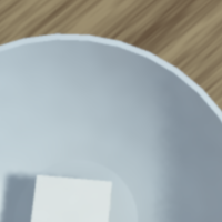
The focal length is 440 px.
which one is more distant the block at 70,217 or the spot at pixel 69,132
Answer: I think the spot at pixel 69,132.
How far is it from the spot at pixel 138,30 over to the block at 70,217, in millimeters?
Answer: 138 millimeters or so.
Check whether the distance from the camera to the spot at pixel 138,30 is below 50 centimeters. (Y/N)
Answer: Y
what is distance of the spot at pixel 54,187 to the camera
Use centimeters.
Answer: Around 23.5 centimeters.
